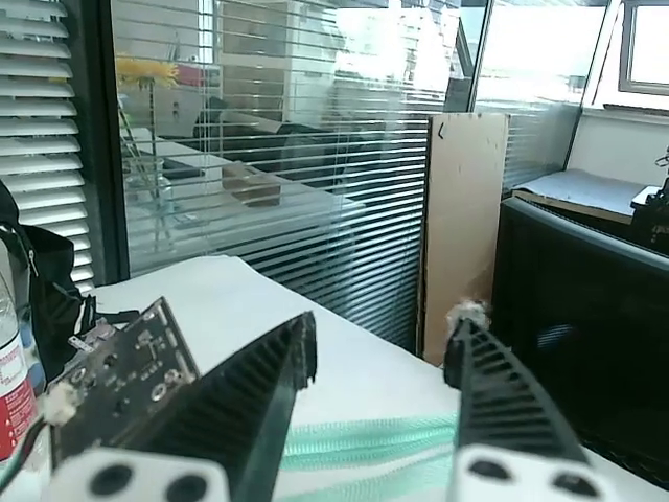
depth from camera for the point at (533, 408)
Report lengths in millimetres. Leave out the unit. 97
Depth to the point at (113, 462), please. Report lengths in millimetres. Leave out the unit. 74
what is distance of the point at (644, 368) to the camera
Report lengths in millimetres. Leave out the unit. 506
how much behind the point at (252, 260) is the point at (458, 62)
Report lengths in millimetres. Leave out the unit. 239
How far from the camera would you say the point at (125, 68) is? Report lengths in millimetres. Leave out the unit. 617
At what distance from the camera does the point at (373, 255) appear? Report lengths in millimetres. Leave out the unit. 1134
